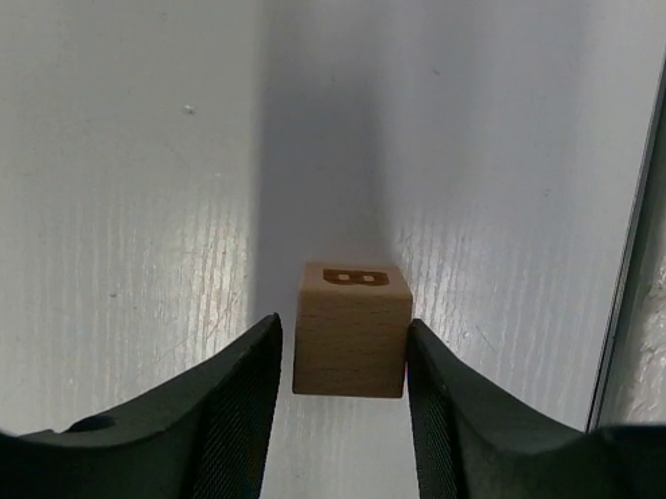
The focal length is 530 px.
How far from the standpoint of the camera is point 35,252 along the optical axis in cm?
16.3

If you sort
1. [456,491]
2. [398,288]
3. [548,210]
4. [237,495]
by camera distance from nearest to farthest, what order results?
[456,491]
[237,495]
[398,288]
[548,210]

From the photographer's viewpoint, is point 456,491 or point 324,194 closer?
point 456,491

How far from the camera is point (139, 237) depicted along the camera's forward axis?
162 mm

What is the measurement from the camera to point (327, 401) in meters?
0.173

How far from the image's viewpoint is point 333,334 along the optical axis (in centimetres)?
13.6

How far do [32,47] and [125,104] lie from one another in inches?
1.11

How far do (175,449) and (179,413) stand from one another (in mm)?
13

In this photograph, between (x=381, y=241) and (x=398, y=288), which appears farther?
(x=381, y=241)

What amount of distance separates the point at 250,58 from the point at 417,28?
0.048 meters

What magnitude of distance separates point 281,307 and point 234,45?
7.8 cm

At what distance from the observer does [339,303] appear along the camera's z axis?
0.135m

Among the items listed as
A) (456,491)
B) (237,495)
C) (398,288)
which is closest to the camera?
(456,491)

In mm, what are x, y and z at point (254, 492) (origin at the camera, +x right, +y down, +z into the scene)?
(-17, 53, 115)

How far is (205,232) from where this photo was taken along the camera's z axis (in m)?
0.162

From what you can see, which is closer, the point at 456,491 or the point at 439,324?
the point at 456,491

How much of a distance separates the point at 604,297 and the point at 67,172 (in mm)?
171

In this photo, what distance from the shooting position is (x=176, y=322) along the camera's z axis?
168 millimetres

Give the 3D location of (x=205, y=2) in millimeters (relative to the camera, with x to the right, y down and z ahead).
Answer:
(-35, -68, 148)

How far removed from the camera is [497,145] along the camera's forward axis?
0.514 ft

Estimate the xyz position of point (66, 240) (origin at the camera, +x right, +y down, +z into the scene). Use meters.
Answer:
(-0.080, -0.003, 0.162)

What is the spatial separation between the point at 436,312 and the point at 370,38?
0.085m

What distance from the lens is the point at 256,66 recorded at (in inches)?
5.98
